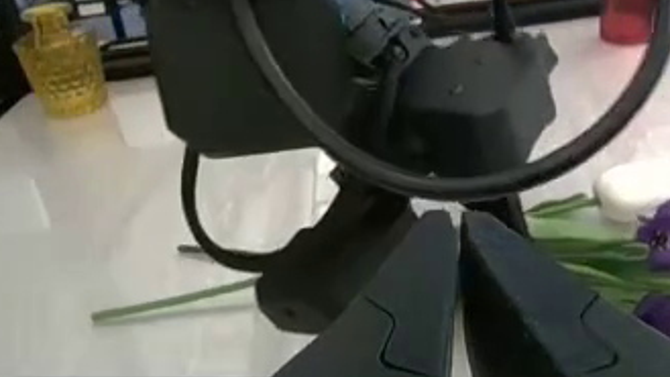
[request] The spot at pixel (x=163, y=343) nearer to the lens than the spot at pixel (x=137, y=151)? Return a boolean.
[reply] True
[request] Of the spot at pixel (x=275, y=49) and the spot at pixel (x=5, y=123), which lies nearer to the camera? Answer in a sentence.
[reply] That would be the spot at pixel (x=275, y=49).
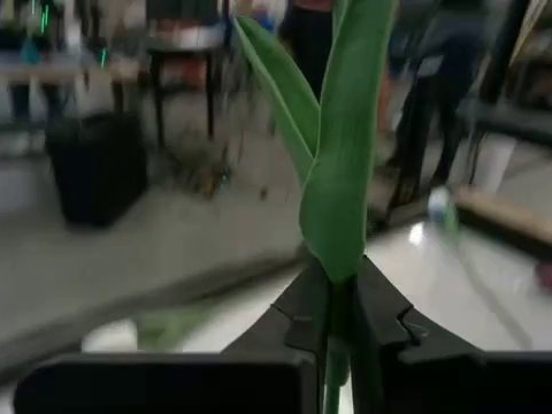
[request] The spot at pixel (x=443, y=316) nearer to the lens than the spot at pixel (x=82, y=122)? Return a boolean.
[reply] True
[request] Of the spot at pixel (x=41, y=224) and the spot at pixel (x=178, y=21), which lies nearer to the camera? Answer in a sentence.
[reply] That would be the spot at pixel (x=41, y=224).
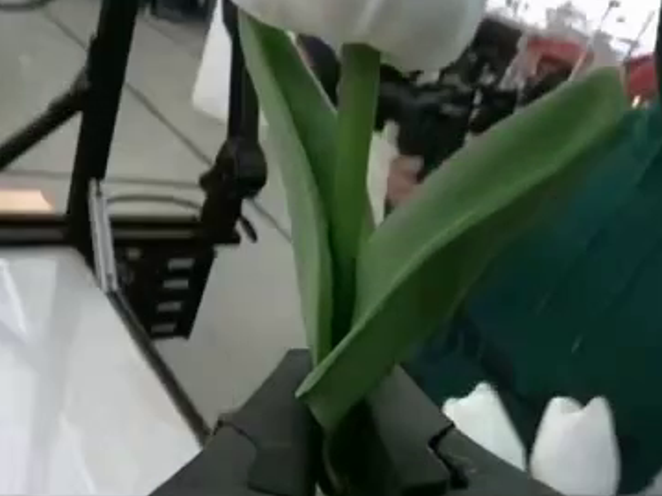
[request] The spot at pixel (x=644, y=290) nearer to the lens than the spot at pixel (x=356, y=63)? Return a boolean.
[reply] False
[request] Of the spot at pixel (x=74, y=419) and the spot at pixel (x=450, y=214), which lies nearer to the camera? Answer in a sentence.
[reply] That would be the spot at pixel (x=450, y=214).
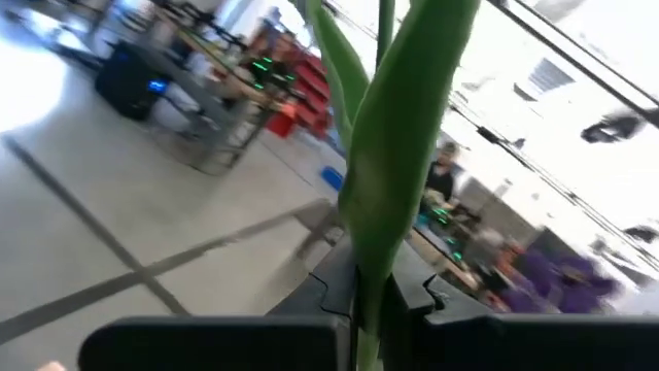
[request] The spot at pixel (x=431, y=226) nearer to the lens than the spot at pixel (x=274, y=292)? Return a boolean.
[reply] False
[request] Of the spot at pixel (x=41, y=316) and the spot at pixel (x=77, y=17), which lies nearer to the camera? Answer in a sentence.
[reply] That would be the spot at pixel (x=41, y=316).
